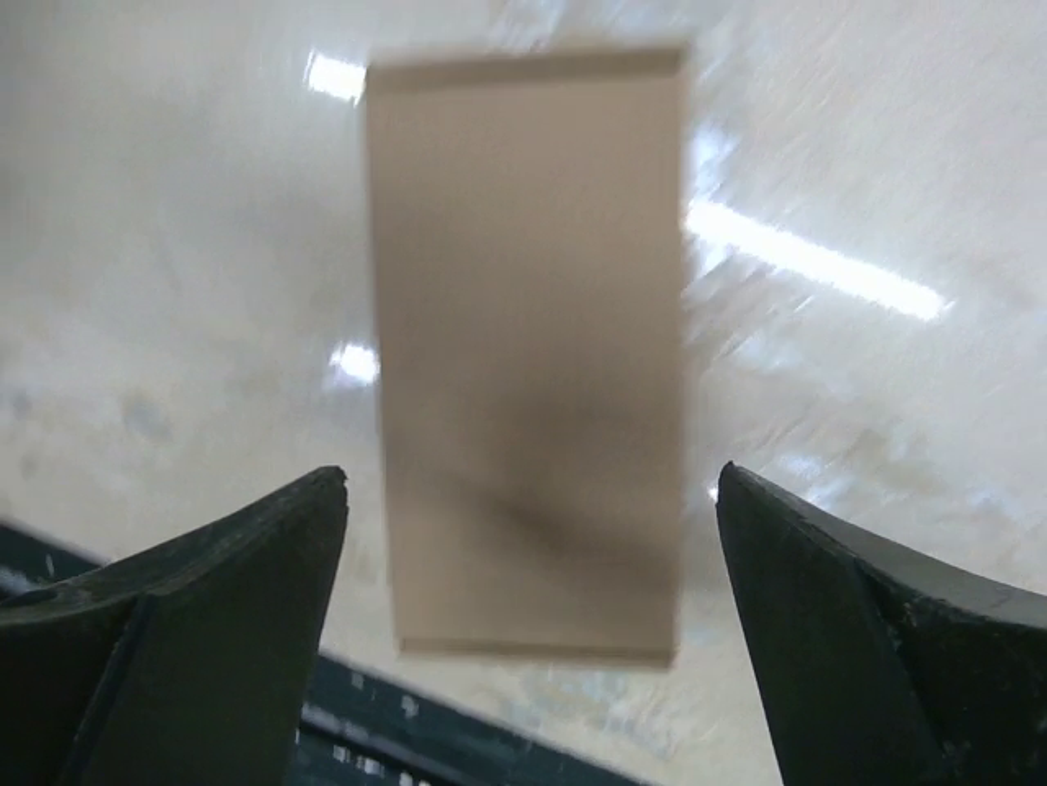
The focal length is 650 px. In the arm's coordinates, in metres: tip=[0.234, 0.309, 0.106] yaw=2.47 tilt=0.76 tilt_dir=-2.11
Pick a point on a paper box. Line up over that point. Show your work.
Paper box: at (529, 271)
Where the gripper would land: (549, 446)
Error right in the picture ≈ -0.006 m
Error up in the picture ≈ 0.050 m
Picture right, in the arm's axes = (cos(yaw), sin(yaw)) = (cos(2.47), sin(2.47)) = (-0.783, 0.622)
Picture up, in the arm's axes = (-sin(yaw), cos(yaw)) = (-0.622, -0.783)
Move = error right × picture right + error up × picture up = -0.006 × (-0.783, 0.622) + 0.050 × (-0.622, -0.783) = (-0.026, -0.043) m
New position = tip + move = (0.234, 0.309) + (-0.026, -0.043) = (0.208, 0.266) m
Length of the move = √((-0.026)² + (-0.043)²) = 0.050 m
Already lined up (within 0.02 m)? 0.050 ≥ 0.02, so no
